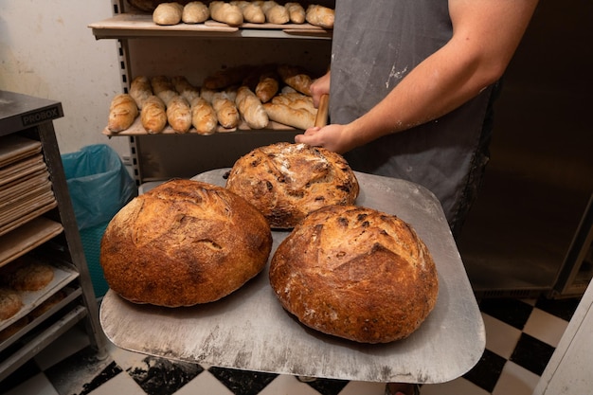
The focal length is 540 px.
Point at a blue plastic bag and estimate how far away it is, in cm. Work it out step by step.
Location: (96, 199)
Edges: (96, 296), (98, 144)
Size in pixels = sqrt((98 - 96)**2 + (296 - 144)**2) = 152 px
True size ~ 49.1 cm
Distance from the camera = focal length * true size / size in pixels = 540 * 49.1 / 152 = 174.4 cm
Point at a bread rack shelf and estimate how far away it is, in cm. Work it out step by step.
Location: (200, 29)
Edges: (88, 26), (331, 31)
Size in pixels = sqrt((331 - 88)**2 + (31 - 26)**2) = 243 px
True size ~ 67.1 cm
Distance from the camera = focal length * true size / size in pixels = 540 * 67.1 / 243 = 149.1 cm
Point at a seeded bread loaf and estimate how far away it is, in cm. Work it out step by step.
Location: (292, 181)
Edges: (226, 180), (357, 182)
Size in pixels = sqrt((357 - 226)**2 + (182 - 180)**2) = 131 px
True size ~ 25.6 cm
Distance from the camera = focal length * true size / size in pixels = 540 * 25.6 / 131 = 105.5 cm
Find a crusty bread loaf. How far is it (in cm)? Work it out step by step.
Location: (184, 245)
Edges: (100, 259), (271, 232)
Size in pixels = sqrt((271 - 100)**2 + (259 - 232)**2) = 173 px
True size ~ 28.7 cm
Distance from the camera = focal length * true size / size in pixels = 540 * 28.7 / 173 = 89.6 cm
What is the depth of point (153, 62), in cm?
187.0
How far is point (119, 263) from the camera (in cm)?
89.6
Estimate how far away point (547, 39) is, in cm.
145.5
